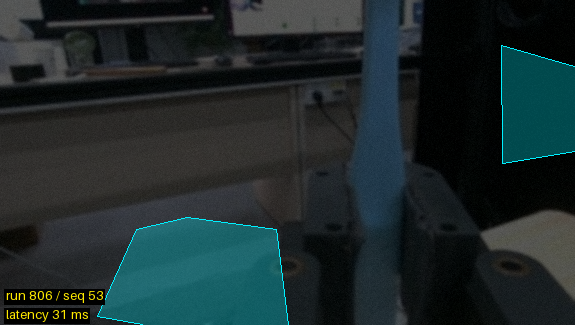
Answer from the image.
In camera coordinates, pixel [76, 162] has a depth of 1.4 meters.
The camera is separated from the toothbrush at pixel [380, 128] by 0.1 meters.
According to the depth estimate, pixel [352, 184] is 0.1 meters from the camera.
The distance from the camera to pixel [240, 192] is 2.4 meters.
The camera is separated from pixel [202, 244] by 1.9 meters.
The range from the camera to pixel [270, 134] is 1.6 meters.
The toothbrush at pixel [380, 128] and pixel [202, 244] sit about 1.9 meters from each other.
